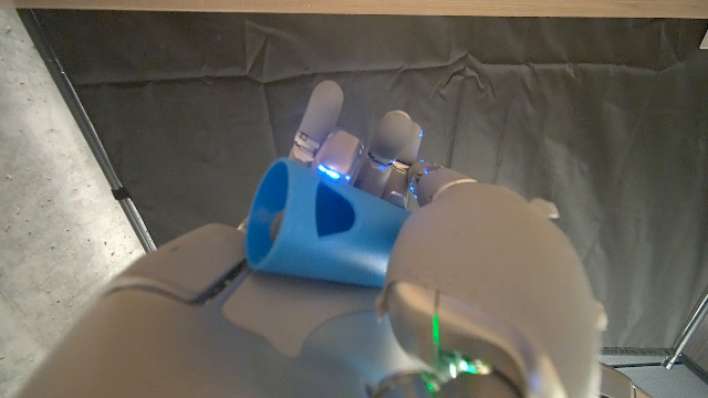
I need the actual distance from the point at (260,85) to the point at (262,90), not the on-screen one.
Approximately 8 mm.

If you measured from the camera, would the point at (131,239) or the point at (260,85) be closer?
The point at (260,85).

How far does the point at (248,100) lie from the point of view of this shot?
Approximately 493 mm.

